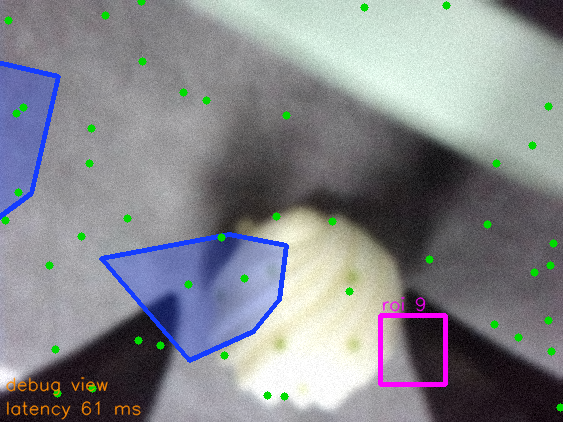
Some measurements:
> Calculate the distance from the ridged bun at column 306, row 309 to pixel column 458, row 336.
Pixel column 458, row 336 lies at a distance from the ridged bun at column 306, row 309 of about 3.6 cm.
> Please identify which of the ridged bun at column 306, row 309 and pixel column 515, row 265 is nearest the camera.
Weighing the ridged bun at column 306, row 309 against pixel column 515, row 265 for camera distance, the nearer is the ridged bun at column 306, row 309.
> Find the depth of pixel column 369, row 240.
Along the camera's viewing axis, pixel column 369, row 240 is 11.1 cm out.
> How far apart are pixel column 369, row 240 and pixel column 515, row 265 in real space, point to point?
The straight-line distance between pixel column 369, row 240 and pixel column 515, row 265 is 4.8 cm.
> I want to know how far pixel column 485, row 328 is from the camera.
The distance between the lens and pixel column 485, row 328 is 12.7 cm.
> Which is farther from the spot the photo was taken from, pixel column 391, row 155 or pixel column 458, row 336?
From the camera's viewpoint, the farther of pixel column 391, row 155 and pixel column 458, row 336 is pixel column 391, row 155.
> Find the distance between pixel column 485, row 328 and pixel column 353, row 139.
Taking depth into account, pixel column 485, row 328 and pixel column 353, row 139 are 7.4 cm apart.
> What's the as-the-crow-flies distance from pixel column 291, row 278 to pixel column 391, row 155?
The estimated distance from pixel column 391, row 155 to pixel column 291, row 278 is 4.7 cm.
